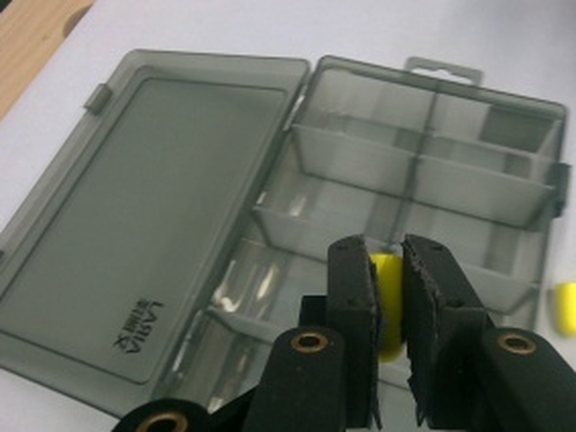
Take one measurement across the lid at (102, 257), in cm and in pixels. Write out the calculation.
Real size ≈ 20.2 cm
Edge pixels: (34, 378), (217, 56)
Apparent size = sqrt((217 - 34)^2 + (378 - 56)^2) = 370 px
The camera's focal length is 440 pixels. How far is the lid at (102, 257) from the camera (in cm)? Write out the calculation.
Depth = focal length * real size / apparent size = 440 * 20.2 / 370 = 24.0 cm
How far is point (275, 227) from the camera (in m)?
0.211
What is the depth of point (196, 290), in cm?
22.0
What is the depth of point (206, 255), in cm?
23.4
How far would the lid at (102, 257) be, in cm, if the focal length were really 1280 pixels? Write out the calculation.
Depth = focal length * real size / apparent size = 1280 * 20.2 / 370 = 69.9 cm
